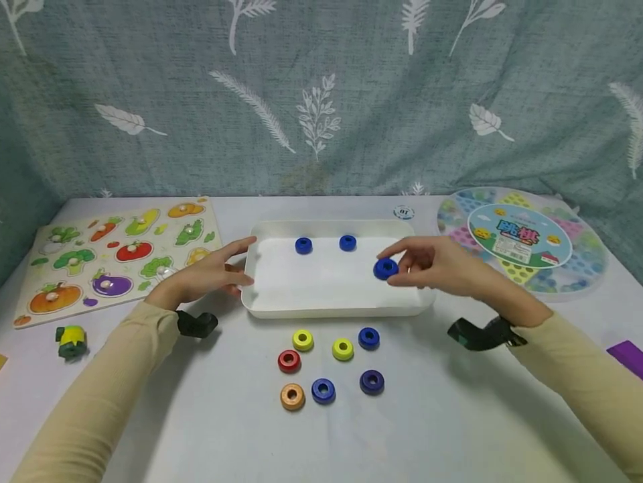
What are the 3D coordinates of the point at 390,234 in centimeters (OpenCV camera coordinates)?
(12.0, -1.4, 57.7)

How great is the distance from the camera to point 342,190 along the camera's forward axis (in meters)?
0.66

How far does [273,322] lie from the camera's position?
0.46m

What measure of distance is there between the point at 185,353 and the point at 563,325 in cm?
42.3

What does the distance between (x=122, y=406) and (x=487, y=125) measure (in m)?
0.69

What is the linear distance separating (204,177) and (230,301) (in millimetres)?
293

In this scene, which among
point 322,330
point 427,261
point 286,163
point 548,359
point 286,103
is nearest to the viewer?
point 548,359

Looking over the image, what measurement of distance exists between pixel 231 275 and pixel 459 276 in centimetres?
27.8

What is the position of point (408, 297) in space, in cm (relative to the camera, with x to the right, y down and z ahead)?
(13.0, 9.3, 49.0)

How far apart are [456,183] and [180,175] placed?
0.55 metres

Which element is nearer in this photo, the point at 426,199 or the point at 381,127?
the point at 381,127

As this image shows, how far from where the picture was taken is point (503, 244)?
557mm

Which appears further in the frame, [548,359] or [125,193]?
[125,193]

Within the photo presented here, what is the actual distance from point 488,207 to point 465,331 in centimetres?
37.0

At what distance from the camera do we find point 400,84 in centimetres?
52.3

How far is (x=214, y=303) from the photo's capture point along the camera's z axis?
46.5 centimetres

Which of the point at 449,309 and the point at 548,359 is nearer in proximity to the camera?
the point at 548,359

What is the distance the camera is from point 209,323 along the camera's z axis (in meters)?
0.42

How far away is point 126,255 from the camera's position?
52.5cm

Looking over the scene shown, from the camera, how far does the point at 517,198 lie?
0.65 metres

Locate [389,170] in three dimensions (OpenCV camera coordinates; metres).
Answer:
(0.133, -0.155, 0.643)

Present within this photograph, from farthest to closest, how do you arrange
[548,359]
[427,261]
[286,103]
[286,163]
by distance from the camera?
[286,163] > [286,103] > [427,261] > [548,359]

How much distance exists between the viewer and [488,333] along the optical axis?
1.103ft
